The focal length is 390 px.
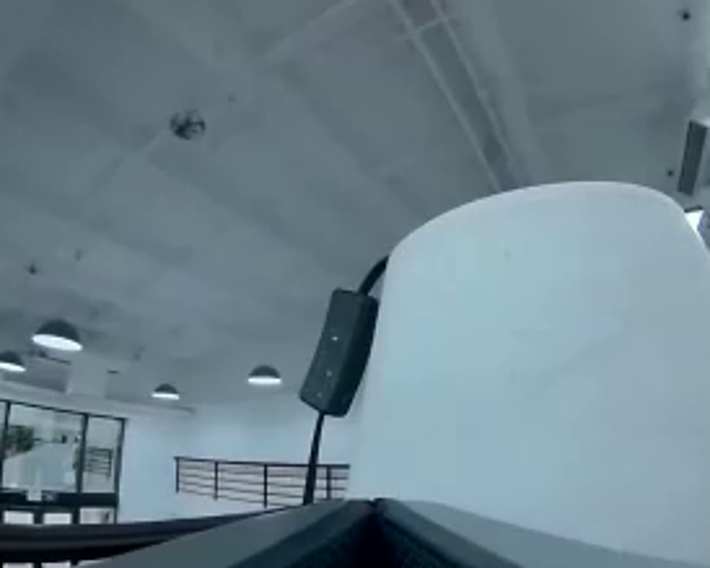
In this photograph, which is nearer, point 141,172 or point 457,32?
point 457,32

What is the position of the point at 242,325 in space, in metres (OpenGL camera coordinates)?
(-1.992, -0.720, -6.778)

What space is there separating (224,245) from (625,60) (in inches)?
174.53

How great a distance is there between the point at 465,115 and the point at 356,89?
840 mm

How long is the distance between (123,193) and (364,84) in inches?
105.50

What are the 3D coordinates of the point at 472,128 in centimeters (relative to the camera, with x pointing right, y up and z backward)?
(91.0, 122.6, -290.4)

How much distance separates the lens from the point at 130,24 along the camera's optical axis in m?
2.193

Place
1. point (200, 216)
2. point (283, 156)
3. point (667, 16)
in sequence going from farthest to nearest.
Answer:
1. point (200, 216)
2. point (283, 156)
3. point (667, 16)

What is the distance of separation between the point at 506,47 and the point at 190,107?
2.385m

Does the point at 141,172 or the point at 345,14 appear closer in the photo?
the point at 345,14

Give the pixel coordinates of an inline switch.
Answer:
(338, 354)

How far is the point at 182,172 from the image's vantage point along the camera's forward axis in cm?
357.9

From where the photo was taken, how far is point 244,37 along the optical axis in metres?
2.401

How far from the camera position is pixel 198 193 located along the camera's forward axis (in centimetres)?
387.4

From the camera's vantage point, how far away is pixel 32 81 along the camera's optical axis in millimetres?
2424

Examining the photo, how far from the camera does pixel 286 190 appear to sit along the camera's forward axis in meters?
3.941

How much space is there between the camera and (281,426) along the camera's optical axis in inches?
260.60

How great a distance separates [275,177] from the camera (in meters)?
3.747
